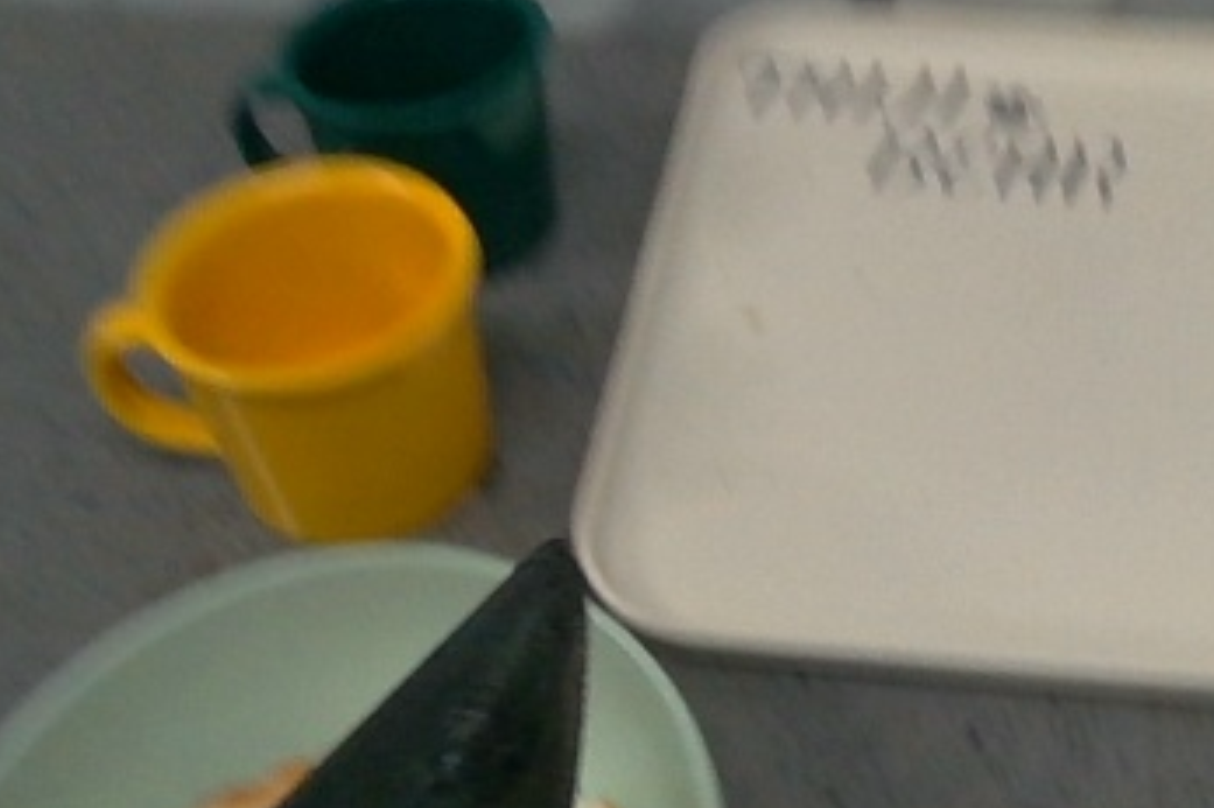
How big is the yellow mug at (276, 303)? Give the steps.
Real size ≈ 9.6 cm
Endpoints: (162, 226), (489, 447)
Apparent size = √((489 − 162)² + (447 − 226)²) = 395 px
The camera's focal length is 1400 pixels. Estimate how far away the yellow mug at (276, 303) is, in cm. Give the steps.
Distance = focal length × real size ÷ apparent size = 1400 × 9.6 ÷ 395 = 34.0 cm
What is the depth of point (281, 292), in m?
0.353
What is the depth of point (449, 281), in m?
0.324
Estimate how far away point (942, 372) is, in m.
0.402
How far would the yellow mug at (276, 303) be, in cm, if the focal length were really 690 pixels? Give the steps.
Distance = focal length × real size ÷ apparent size = 690 × 9.6 ÷ 395 = 16.8 cm
